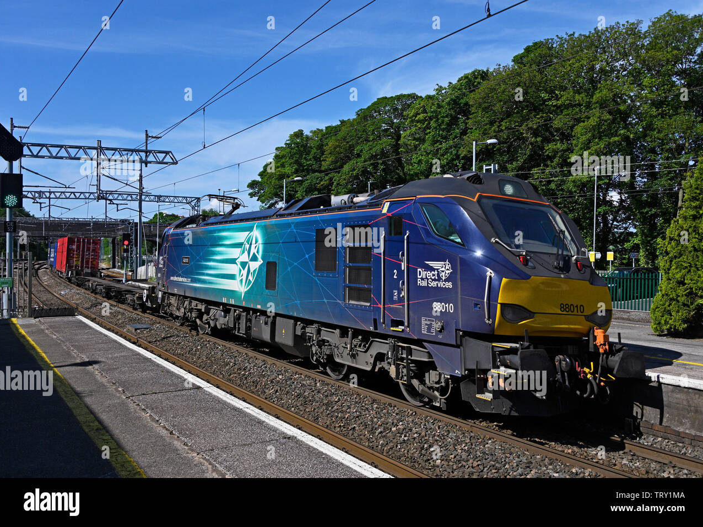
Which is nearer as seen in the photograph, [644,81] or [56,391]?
[56,391]

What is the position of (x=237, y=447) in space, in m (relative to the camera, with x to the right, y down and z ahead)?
(-1.45, 2.33, 6.51)

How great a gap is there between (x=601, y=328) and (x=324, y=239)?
5.15 m

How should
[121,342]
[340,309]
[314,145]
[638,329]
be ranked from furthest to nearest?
[314,145] > [638,329] > [121,342] > [340,309]

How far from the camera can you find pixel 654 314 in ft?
52.7

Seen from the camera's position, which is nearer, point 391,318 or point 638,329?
point 391,318

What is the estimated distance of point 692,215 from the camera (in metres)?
16.1

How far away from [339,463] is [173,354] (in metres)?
9.08

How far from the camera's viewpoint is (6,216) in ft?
58.6

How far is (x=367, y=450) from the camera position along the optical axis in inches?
271

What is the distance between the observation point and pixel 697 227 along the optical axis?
52.1 feet

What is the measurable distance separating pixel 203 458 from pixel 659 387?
6783 millimetres

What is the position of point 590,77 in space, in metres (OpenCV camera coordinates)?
(16.50, -12.83, 35.41)

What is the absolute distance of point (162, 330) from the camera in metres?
17.3

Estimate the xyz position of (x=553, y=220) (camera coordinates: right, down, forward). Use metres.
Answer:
(3.26, -0.69, 8.26)

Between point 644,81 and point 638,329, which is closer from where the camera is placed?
point 638,329

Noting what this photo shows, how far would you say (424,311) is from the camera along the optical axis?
25.7 feet

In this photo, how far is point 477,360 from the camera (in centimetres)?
707

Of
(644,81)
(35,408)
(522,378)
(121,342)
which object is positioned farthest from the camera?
(644,81)

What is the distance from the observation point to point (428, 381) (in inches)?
323

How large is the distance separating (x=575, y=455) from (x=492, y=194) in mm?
3874

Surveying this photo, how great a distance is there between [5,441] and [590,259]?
868 centimetres

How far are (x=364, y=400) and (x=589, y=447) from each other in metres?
3.66
